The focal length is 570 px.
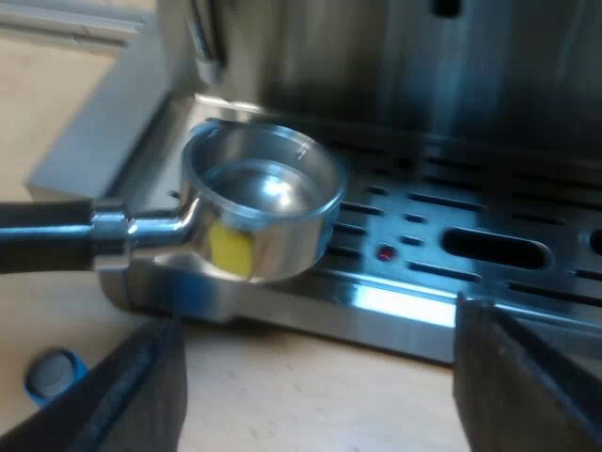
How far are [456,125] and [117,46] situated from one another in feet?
1.01

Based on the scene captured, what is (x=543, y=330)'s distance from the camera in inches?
11.14

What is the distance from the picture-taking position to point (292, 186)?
27.9 centimetres

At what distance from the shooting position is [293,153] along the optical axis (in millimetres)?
280

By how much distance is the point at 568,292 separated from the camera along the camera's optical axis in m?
0.29

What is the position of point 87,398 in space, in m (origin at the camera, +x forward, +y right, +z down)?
(0.079, -0.030, 0.022)

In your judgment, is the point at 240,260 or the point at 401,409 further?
the point at 401,409

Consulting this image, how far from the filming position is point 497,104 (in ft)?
1.11

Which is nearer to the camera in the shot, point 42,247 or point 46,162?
point 42,247

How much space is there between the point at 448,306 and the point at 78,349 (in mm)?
210

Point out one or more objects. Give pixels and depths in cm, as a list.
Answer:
- coffee machine (451, 75): 33.4 cm
- thin metal pipe (202, 38): 34.7 cm
- holder (263, 198): 27.2 cm
- drip tray (451, 254): 31.5 cm

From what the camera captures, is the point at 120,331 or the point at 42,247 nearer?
the point at 42,247

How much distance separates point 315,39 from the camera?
13.18 inches

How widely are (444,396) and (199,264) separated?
15.3 cm

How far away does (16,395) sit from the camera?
31.8 centimetres

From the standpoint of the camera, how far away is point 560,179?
0.34 meters

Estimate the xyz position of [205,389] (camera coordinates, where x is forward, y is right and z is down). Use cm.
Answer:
(32.1, -5.8, 8.5)

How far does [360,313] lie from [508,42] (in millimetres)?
165
